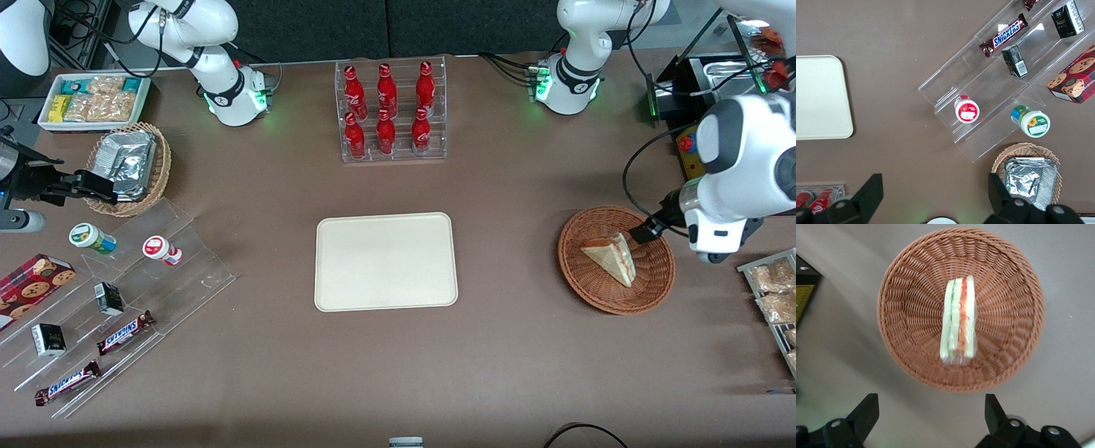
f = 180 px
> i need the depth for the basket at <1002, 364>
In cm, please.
35
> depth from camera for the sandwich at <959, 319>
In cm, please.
28
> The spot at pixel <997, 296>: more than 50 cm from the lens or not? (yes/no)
No
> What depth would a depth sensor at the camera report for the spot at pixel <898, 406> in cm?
47
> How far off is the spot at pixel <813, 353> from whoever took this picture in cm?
46
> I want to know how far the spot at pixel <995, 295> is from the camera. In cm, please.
33
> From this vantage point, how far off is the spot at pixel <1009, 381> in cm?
40
